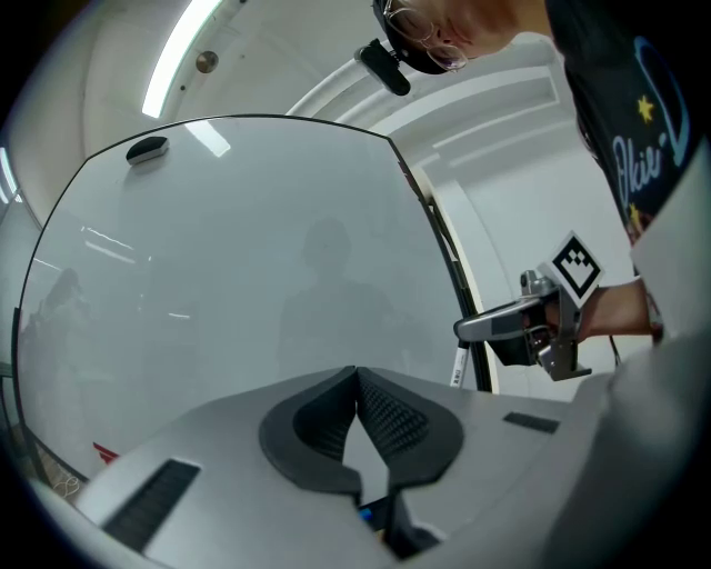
nearer of the surface at (430, 142) and the surface at (268, 201): the surface at (268, 201)
range to the surface at (242, 375): 0.16 m
the surface at (379, 323) depth (from camera): 0.24 m
the surface at (268, 201) to the surface at (250, 365) dist: 0.25 m
